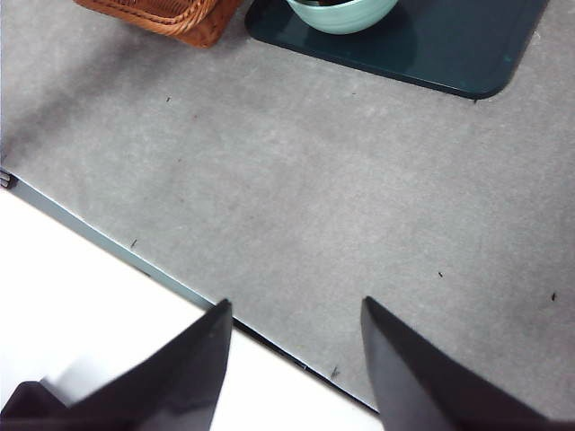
Question: alignment move for the plate at (449, 46)? Give it in millimetres. Reply in plain English.
Answer: The offset is 135 mm right and 80 mm up.

Question: Gripper-to-bowl at (341, 13) alignment offset, please. Give it in millimetres. Reply in plain English.
Answer: Move the gripper 38 mm right and 104 mm up.

Question: How far past the fingertips, in the pointing direction, is the bowl at (341, 13)? Give it in millimetres. Reply in plain English.
Answer: Approximately 260 mm.

Question: In the direction the gripper is pointing, how far off is the plate at (449, 46)? Give it in millimetres. Reply in plain English.
Answer: Still 281 mm.

